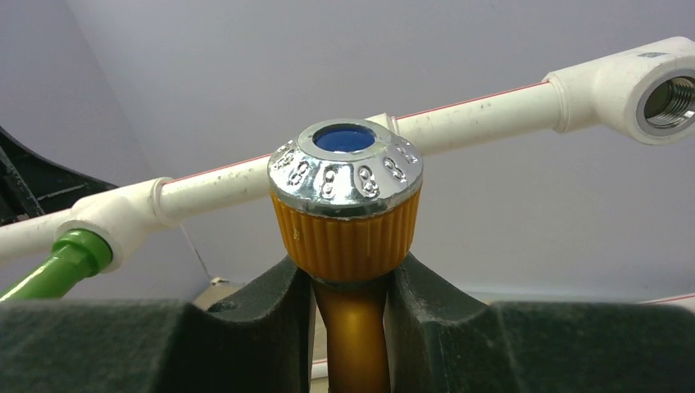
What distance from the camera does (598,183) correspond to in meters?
0.481

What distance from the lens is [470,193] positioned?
558 mm

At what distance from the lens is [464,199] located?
1.858ft

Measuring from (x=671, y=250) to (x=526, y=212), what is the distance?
18.9 cm

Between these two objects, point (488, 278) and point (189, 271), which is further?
point (189, 271)

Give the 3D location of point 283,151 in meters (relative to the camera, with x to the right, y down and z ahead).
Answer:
(-0.018, -0.013, 0.093)

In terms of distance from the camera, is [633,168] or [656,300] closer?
[633,168]

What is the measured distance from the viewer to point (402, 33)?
0.474m

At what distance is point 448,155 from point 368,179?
486mm

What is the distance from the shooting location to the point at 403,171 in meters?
0.089

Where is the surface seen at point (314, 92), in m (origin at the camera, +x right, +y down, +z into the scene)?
(-0.064, -0.178, 0.572)

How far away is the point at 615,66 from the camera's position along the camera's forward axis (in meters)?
0.156

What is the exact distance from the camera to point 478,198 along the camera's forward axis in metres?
0.556

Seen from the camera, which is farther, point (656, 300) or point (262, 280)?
point (656, 300)

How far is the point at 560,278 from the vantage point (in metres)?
0.559

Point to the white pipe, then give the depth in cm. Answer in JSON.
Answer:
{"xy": [483, 110], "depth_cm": 17.8}

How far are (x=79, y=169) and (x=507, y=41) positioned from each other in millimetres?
777

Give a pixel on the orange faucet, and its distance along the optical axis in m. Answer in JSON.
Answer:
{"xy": [346, 233], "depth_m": 0.086}

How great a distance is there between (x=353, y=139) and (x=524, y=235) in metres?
0.530
